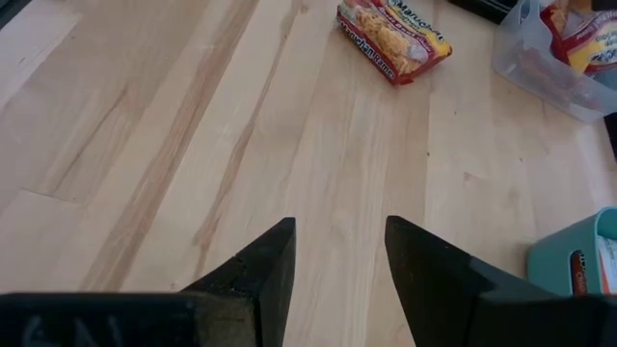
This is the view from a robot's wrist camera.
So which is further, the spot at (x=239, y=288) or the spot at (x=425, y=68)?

the spot at (x=425, y=68)

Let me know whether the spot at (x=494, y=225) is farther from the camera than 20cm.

yes

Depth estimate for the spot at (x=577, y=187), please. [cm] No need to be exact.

39cm

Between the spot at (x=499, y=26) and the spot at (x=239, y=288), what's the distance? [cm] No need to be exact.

59cm

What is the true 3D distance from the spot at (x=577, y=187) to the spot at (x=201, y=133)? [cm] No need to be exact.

45cm

